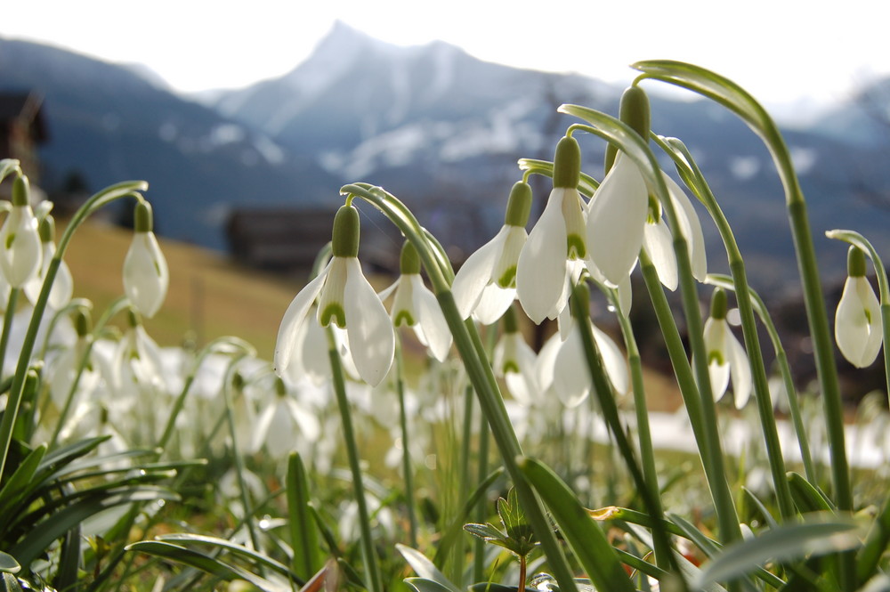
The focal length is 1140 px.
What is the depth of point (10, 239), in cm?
22.9
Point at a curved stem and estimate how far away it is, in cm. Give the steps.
Position in the image: (746, 318)
Endpoints: (679, 141), (794, 513)
Size in the image = √((794 - 679)² + (513 - 141)²) = 389 px
True size ≈ 5.9 cm
Depth = focal length × true size / size in the image = 1140 × 5.9 / 389 = 17.3 cm
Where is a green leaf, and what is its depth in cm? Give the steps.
Position in the image: (230, 548)
Endpoints: (159, 536), (293, 573)
Size in the image = √((293 - 159)² + (573 - 536)²) = 139 px
True size ≈ 2.7 cm
Depth = focal length × true size / size in the image = 1140 × 2.7 / 139 = 22.1 cm
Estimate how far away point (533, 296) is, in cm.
16.8
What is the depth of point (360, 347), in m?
0.17
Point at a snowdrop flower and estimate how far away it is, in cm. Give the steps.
Position in the image: (554, 239)
Endpoints: (536, 321), (575, 140)
Size in the image = √((575 - 536)² + (321 - 140)²) = 185 px
True size ≈ 2.7 cm
Depth = focal length × true size / size in the image = 1140 × 2.7 / 185 = 16.6 cm
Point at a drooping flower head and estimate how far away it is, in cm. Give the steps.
Position in the image: (619, 202)
Endpoints: (609, 282), (637, 86)
Size in the image = √((637 - 609)² + (282 - 86)²) = 198 px
True size ≈ 2.8 cm
Depth = focal length × true size / size in the image = 1140 × 2.8 / 198 = 16.1 cm
